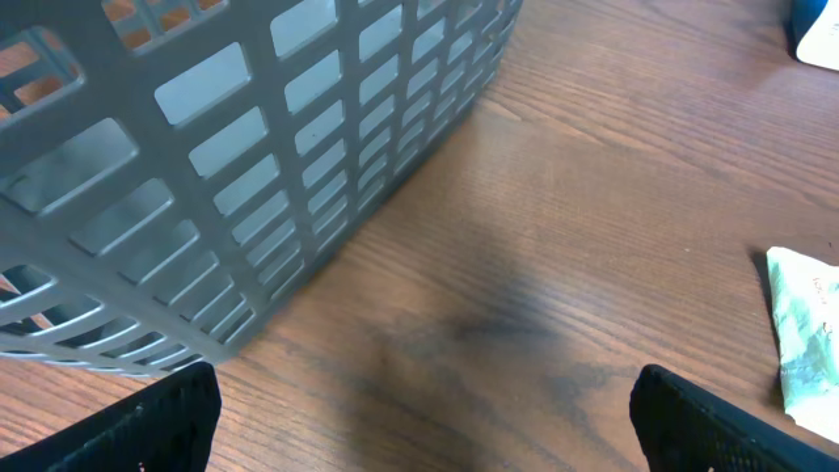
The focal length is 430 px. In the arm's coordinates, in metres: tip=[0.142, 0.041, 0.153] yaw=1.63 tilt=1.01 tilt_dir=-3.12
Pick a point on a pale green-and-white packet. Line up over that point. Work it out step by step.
Pale green-and-white packet: pixel (802, 277)
Going straight down, the gripper lands at: (401, 452)
Error right in the image: about 0.264 m
Error up in the image: about 0.105 m
Image right, in the arm's axes = (cos(yaw), sin(yaw)) = (cos(1.63), sin(1.63)) = (-0.059, 0.998)
Image up, in the arm's axes = (-sin(yaw), cos(yaw)) = (-0.998, -0.059)
Move = error right * image right + error up * image up = 0.264 * (-0.059, 0.998) + 0.105 * (-0.998, -0.059) = (-0.120, 0.257) m
Target = tip + move = (0.142, 0.041) + (-0.120, 0.257) = (0.022, 0.298) m
Length of the move = sqrt((-0.120)^2 + 0.257^2) = 0.284 m
Lined up before moving (within 0.02 m)? 0.284 >= 0.02, so no
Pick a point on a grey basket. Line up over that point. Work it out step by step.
Grey basket: pixel (219, 125)
Going straight down, the gripper lands at: (401, 452)
Error right in the image: about -0.059 m
Error up in the image: about 0.071 m
Image right, in the arm's axes = (cos(yaw), sin(yaw)) = (cos(1.63), sin(1.63)) = (-0.059, 0.998)
Image up, in the arm's axes = (-sin(yaw), cos(yaw)) = (-0.998, -0.059)
Move = error right * image right + error up * image up = -0.059 * (-0.059, 0.998) + 0.071 * (-0.998, -0.059) = (-0.067, -0.063) m
Target = tip + move = (0.142, 0.041) + (-0.067, -0.063) = (0.075, -0.022) m
Length of the move = sqrt((-0.067)^2 + (-0.063)^2) = 0.092 m
Lined up before moving (within 0.02 m)? 0.092 >= 0.02, so no
